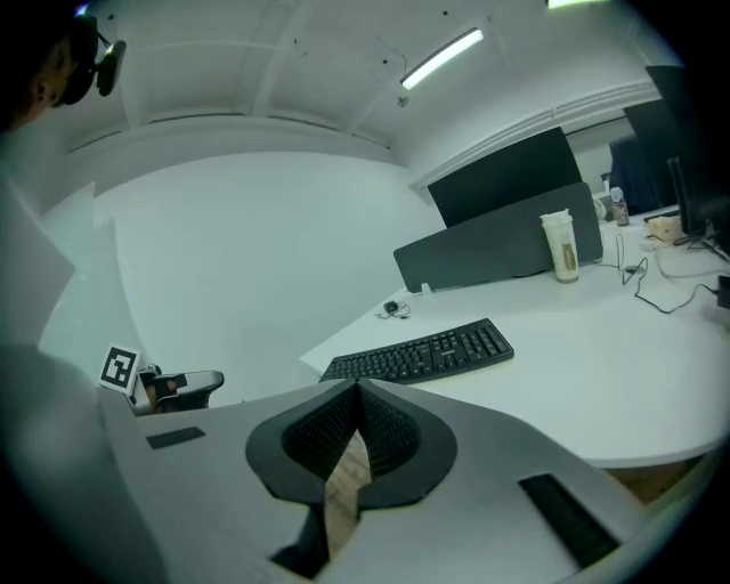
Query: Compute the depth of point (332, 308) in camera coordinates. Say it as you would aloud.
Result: One hundred fifty-nine centimetres
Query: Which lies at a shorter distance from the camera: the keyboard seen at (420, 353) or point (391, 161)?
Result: The keyboard seen at (420, 353)
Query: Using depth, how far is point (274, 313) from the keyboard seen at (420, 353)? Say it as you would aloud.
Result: One hundred twenty-two centimetres
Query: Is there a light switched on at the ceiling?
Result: Yes, there is
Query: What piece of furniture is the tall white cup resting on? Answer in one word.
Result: Desk
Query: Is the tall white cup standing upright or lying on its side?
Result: Standing upright
